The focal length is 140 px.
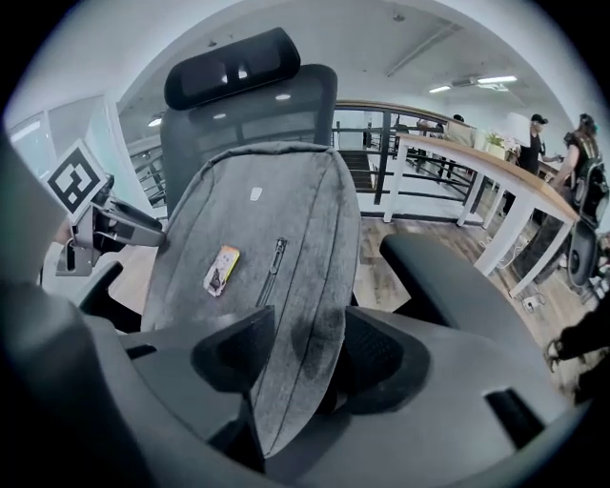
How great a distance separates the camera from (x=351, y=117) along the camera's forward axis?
4013 millimetres

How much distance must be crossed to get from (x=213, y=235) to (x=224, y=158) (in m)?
0.15

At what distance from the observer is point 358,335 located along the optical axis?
3.09 inches

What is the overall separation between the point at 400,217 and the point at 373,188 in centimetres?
38.1

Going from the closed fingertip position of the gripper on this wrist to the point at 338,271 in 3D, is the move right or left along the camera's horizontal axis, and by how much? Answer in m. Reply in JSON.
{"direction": "right", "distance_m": 0.035}

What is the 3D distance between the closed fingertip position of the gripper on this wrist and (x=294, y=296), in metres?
0.03

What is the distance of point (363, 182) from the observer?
1306mm

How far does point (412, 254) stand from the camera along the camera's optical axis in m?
0.13

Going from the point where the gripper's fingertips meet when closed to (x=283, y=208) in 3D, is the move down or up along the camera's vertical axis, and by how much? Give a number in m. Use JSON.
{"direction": "up", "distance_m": 0.094}

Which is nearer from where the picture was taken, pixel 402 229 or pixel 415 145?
pixel 415 145

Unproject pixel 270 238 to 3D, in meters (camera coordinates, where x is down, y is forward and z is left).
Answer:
(-0.001, 0.178, 0.047)

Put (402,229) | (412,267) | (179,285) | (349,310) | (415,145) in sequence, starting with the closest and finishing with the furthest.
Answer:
(349,310) < (412,267) < (179,285) < (415,145) < (402,229)

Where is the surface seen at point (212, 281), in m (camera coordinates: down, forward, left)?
(0.056, 0.167, 0.126)

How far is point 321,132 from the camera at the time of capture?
0.874ft

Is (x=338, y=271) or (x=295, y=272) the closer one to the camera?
(x=338, y=271)

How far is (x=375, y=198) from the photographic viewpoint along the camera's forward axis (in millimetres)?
1263

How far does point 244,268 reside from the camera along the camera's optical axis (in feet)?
0.56

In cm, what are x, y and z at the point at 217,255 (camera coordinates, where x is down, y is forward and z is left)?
(2.3, 18.5, 12.8)

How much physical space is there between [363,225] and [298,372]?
1211 millimetres

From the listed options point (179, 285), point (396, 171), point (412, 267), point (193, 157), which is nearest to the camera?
point (412, 267)

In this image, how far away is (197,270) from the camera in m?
0.18

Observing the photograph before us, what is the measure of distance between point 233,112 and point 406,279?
45.8 cm

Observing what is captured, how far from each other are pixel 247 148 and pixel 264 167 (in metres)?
0.06

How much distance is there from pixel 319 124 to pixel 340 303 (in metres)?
0.34

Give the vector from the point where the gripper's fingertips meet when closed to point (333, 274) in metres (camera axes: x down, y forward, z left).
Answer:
(-0.021, 0.019, -0.030)

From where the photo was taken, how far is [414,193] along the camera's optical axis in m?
1.15
